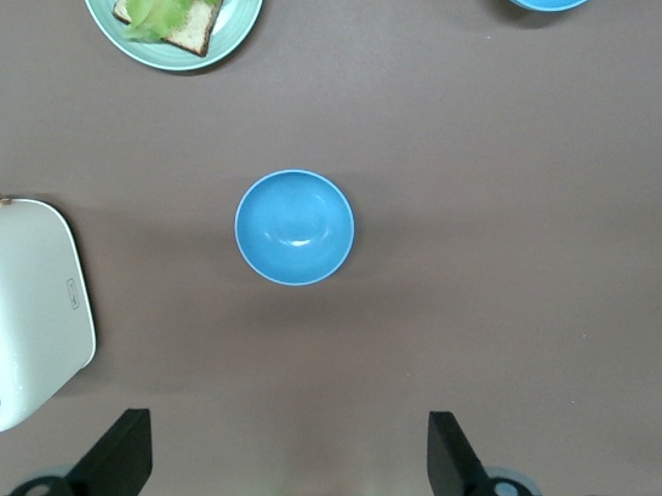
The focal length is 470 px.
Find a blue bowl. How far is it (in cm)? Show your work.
Pixel: (295, 227)
Opposite edges: (235, 227), (353, 227)
Apparent span = 353 - 235 = 118 px
Physical span ≈ 13.4 cm
Distance = focal length × physical span / apparent span = 470 × 13.4 / 118 = 53.4 cm
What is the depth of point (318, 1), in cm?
50.8
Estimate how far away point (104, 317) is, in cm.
61.8
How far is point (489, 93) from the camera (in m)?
0.529
